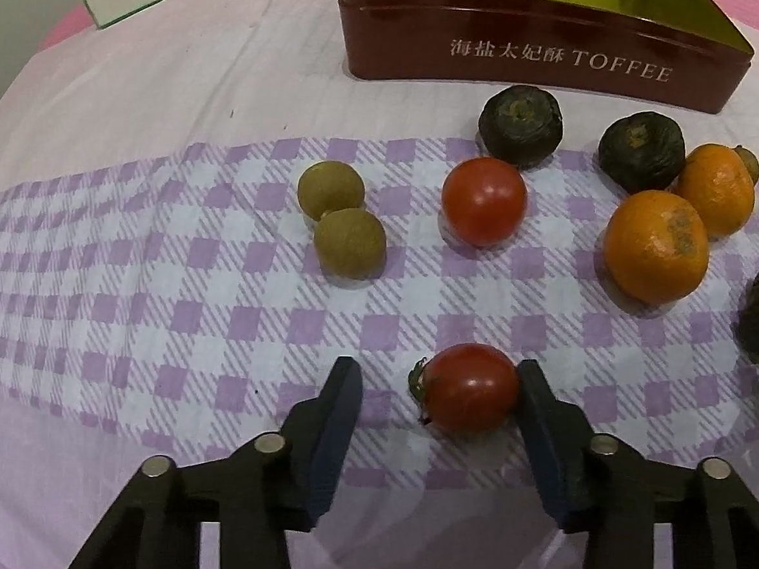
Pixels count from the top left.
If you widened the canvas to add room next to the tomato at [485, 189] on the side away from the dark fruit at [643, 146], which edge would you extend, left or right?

left

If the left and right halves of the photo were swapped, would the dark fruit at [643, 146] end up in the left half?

yes

